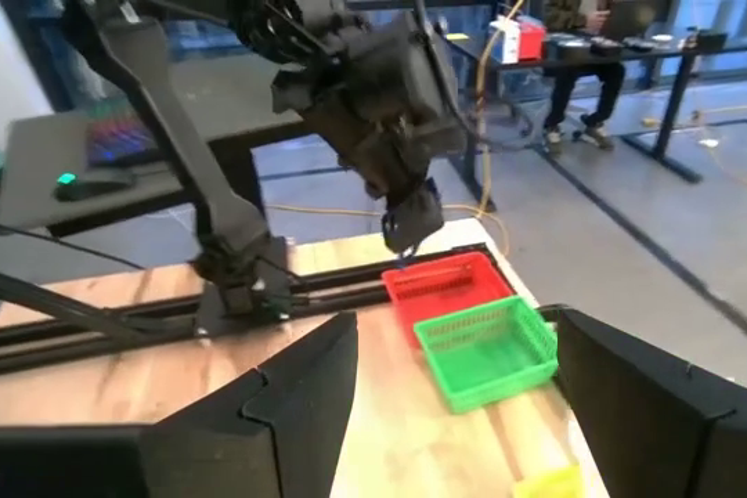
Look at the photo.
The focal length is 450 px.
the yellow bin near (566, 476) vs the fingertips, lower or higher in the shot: lower
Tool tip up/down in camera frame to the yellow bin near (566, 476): down
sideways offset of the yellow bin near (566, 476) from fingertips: right 11.7 cm
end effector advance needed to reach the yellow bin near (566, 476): 20.2 cm
